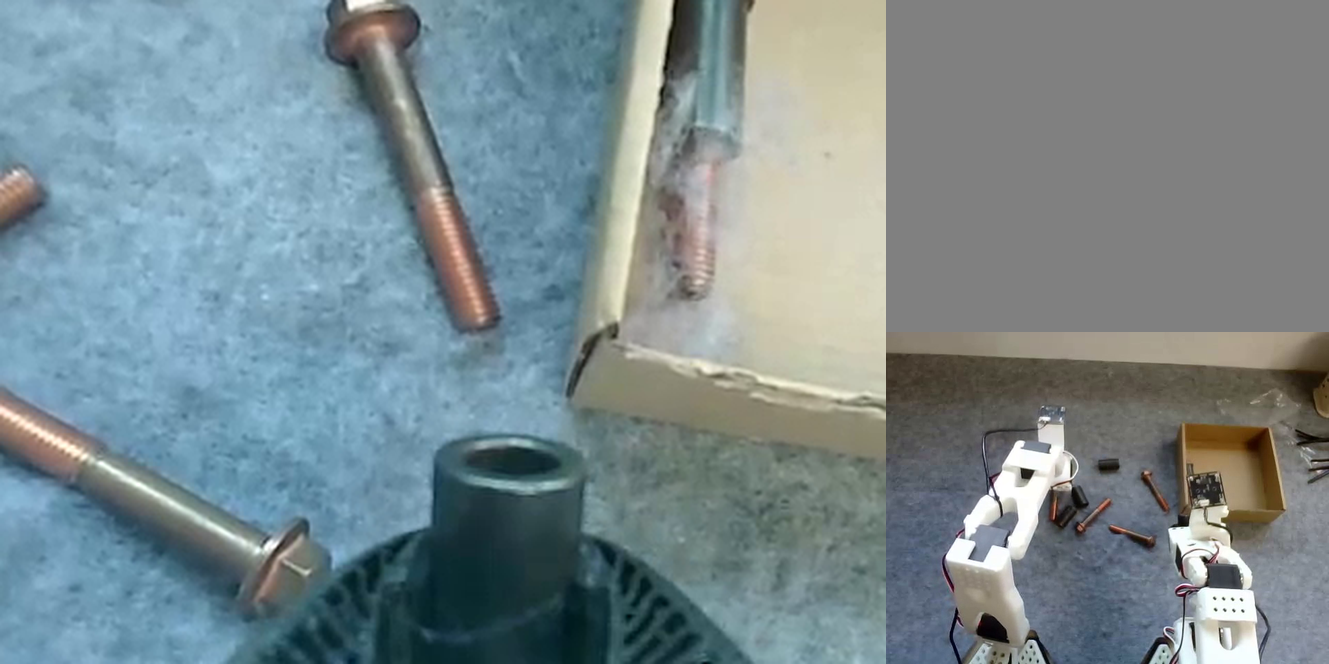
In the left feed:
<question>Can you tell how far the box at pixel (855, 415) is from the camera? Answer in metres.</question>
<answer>~0.141 m</answer>
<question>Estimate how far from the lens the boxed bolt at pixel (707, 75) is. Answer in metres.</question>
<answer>~0.186 m</answer>
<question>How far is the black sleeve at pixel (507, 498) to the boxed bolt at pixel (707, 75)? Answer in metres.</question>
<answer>~0.115 m</answer>
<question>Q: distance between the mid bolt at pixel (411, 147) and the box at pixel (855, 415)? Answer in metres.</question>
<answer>~0.103 m</answer>
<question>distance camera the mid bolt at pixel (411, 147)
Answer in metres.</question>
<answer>~0.195 m</answer>
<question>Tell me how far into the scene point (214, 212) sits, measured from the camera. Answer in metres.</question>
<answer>~0.200 m</answer>
